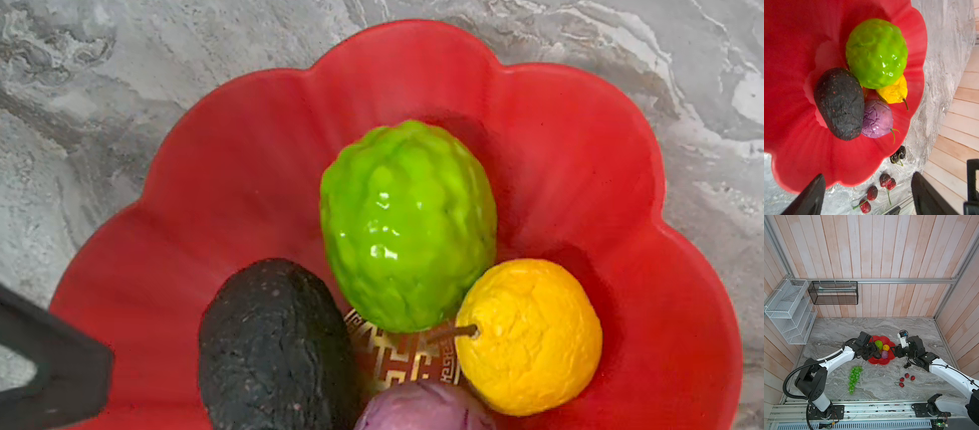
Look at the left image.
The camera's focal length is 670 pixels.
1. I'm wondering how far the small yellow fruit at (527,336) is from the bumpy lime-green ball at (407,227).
53 mm
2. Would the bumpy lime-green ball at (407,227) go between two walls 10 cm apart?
yes
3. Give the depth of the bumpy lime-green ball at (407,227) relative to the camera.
231 mm
